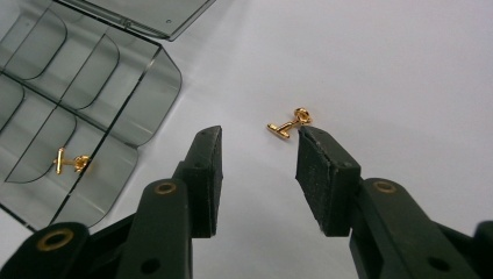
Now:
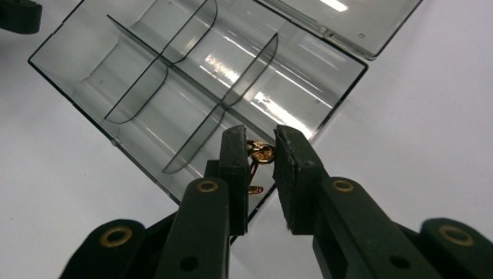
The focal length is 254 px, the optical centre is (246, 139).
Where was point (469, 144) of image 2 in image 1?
[293, 102]
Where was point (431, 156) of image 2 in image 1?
[264, 119]
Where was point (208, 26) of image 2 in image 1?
[63, 40]
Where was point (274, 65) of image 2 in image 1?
[123, 65]
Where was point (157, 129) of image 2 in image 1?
[20, 144]
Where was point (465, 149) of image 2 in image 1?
[291, 107]
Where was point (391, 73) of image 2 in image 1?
[224, 53]
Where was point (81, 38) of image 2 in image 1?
out of view
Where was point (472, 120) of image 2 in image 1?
[294, 80]
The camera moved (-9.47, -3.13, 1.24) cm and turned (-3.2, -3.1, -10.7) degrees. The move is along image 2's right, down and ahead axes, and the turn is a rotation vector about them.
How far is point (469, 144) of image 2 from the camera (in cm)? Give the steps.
In image 1: (293, 102)
Lens distortion: small
With the camera's turn undone = (293, 102) rotated by (3.2, 3.1, 10.7) degrees = (315, 98)
Disparity in x = 315 − 469 = -154 px
Pixels from centre = 315 − 246 = 69 px
Depth = (focal length × move right − pixels from centre × move ahead) ÷ disparity = (254 × (-9.47) − 69 × 1.24) ÷ (-154) = (-2405.38 − 85.56) ÷ (-154) = -2490.94 ÷ (-154) = 16.2 cm
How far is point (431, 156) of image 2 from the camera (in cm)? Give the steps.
In image 1: (264, 119)
Lens distortion: small
With the camera's turn undone = (264, 119) rotated by (3.2, 3.1, 10.7) degrees = (283, 110)
Disparity in x = 283 − 431 = -148 px
Pixels from centre = 283 − 246 = 37 px
Depth = (focal length × move right − pixels from centre × move ahead) ÷ disparity = (254 × (-9.47) − 37 × 1.24) ÷ (-148) = (-2405.38 − 45.88) ÷ (-148) = -2451.26 ÷ (-148) = 16.6 cm
